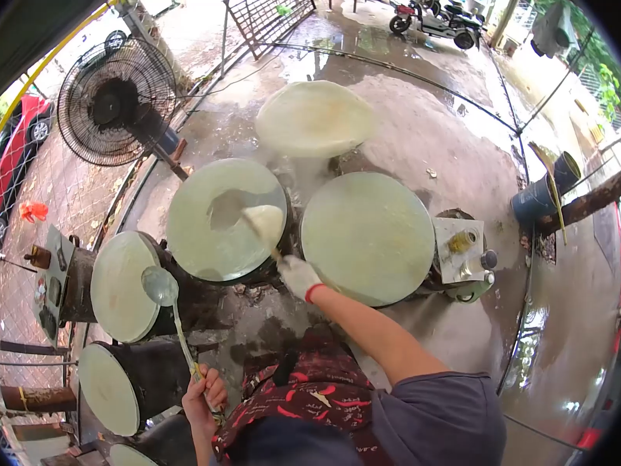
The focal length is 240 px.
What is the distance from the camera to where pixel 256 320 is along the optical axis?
4.360 feet

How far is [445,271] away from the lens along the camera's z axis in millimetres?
934

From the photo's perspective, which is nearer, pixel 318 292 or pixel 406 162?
pixel 318 292

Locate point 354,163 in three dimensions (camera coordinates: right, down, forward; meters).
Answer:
(0.336, -0.520, 1.718)

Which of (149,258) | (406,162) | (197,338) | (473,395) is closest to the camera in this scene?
(473,395)

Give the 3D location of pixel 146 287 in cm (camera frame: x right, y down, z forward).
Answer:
(-36.0, 12.0, 42.6)

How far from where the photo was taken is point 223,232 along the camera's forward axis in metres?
0.655

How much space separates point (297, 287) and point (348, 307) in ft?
0.436

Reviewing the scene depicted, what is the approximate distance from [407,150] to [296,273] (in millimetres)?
1680

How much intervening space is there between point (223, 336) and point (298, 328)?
1.549 feet

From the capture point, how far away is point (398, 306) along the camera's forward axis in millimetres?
1362

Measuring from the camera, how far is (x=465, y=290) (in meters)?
1.188

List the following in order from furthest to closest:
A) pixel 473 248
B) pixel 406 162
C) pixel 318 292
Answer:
pixel 406 162
pixel 473 248
pixel 318 292

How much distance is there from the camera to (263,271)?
655 mm

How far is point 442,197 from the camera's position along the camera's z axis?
1.636 m

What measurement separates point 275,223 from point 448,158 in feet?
6.043

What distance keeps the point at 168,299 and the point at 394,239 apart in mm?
594

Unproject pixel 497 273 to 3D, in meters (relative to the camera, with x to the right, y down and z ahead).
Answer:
(1.505, 0.315, 1.445)

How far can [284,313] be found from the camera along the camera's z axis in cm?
135.9

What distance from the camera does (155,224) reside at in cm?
152.1

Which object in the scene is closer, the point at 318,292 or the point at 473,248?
the point at 318,292

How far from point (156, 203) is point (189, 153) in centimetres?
52.0

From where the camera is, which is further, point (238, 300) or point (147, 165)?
point (147, 165)
